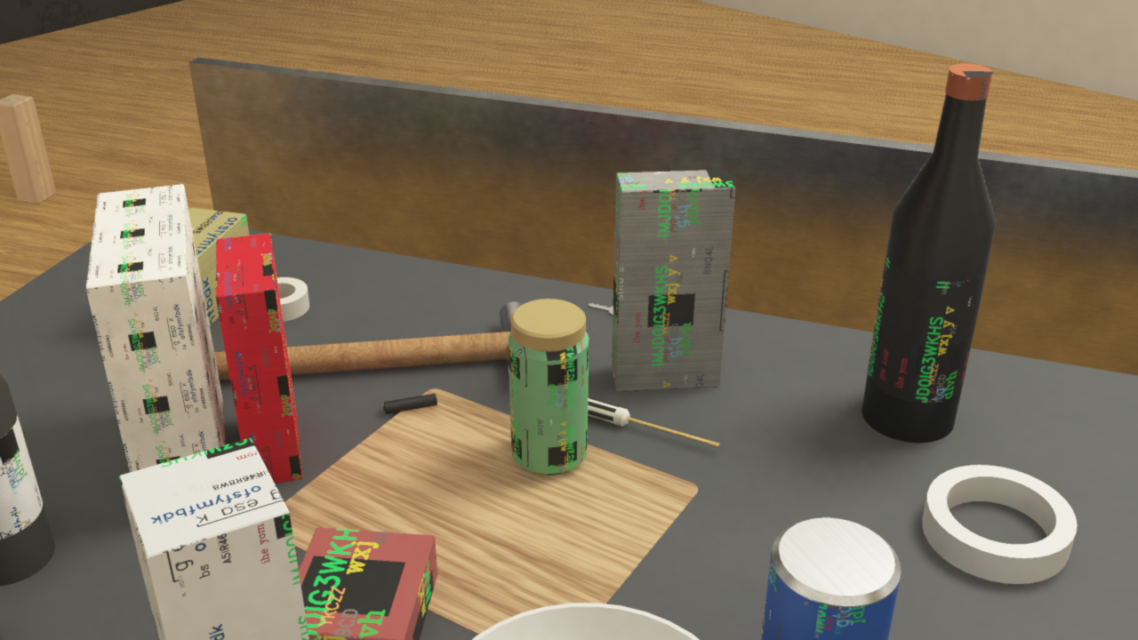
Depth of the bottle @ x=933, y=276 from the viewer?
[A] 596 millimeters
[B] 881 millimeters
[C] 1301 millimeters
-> [B] 881 millimeters
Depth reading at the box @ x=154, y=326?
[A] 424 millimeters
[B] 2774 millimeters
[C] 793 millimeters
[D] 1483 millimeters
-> [C] 793 millimeters
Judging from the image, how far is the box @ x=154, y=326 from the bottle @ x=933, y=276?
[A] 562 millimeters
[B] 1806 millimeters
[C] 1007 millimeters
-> [A] 562 millimeters
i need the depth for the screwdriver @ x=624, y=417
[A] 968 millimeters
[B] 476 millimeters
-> [A] 968 millimeters
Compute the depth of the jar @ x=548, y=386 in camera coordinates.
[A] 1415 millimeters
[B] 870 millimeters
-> [B] 870 millimeters
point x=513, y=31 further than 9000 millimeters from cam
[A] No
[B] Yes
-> [A] No
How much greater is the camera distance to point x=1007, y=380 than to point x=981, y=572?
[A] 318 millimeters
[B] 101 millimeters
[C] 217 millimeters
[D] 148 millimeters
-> [C] 217 millimeters
